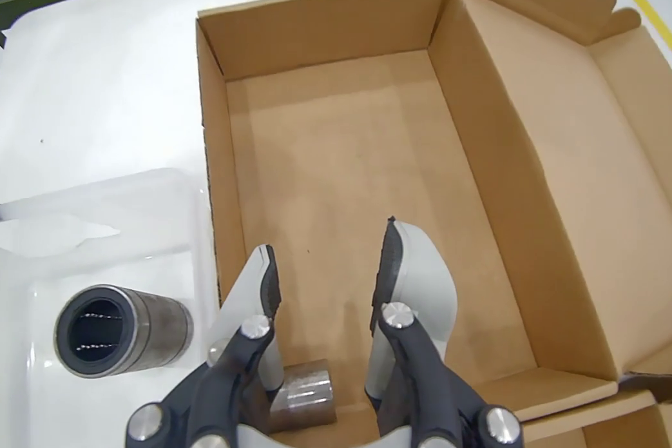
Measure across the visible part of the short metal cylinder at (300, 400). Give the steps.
Physical size ≈ 3.7 cm
Edge pixels: (296, 366), (304, 428)
Apparent size = √((304 - 296)² + (428 - 366)²) = 63 px
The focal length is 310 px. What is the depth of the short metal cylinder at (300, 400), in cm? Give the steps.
Depth = focal length × physical size / apparent size = 310 × 3.7 / 63 = 18.2 cm
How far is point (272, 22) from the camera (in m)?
0.243
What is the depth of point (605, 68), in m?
0.303
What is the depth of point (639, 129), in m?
0.283
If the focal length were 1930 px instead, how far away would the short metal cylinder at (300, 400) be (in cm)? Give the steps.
Depth = focal length × physical size / apparent size = 1930 × 3.7 / 63 = 113.3 cm
